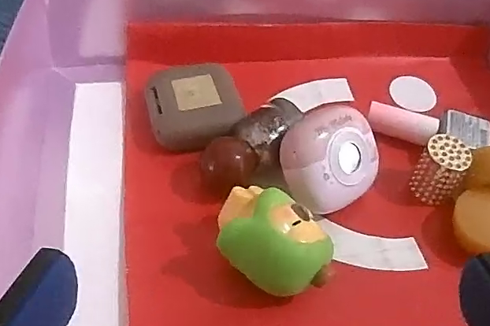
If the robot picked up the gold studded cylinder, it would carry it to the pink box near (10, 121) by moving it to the left in the frame.
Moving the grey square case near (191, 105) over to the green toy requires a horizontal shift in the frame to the right.
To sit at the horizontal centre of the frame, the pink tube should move left.
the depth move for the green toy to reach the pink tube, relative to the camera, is farther
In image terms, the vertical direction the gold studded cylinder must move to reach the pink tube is up.
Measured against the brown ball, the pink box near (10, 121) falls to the left in the image.
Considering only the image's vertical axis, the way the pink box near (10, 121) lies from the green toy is up.
